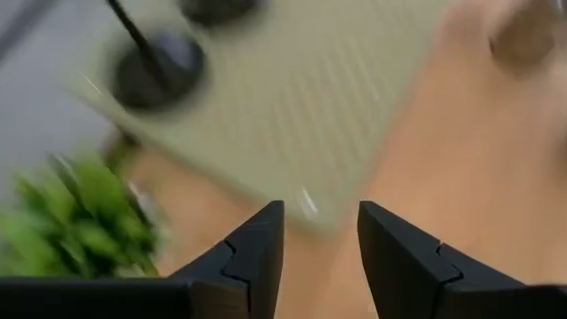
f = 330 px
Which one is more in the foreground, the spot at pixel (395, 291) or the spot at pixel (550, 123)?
The spot at pixel (395, 291)
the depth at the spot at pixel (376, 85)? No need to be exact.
Roughly 23 cm
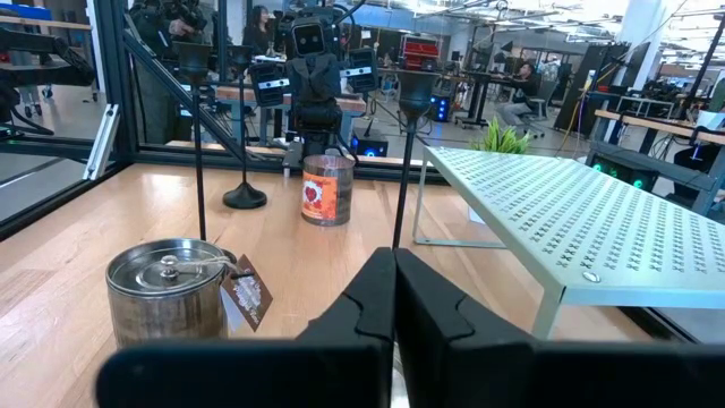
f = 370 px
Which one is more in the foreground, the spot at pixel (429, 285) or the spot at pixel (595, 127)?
The spot at pixel (429, 285)
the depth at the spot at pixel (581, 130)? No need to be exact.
Roughly 392 cm
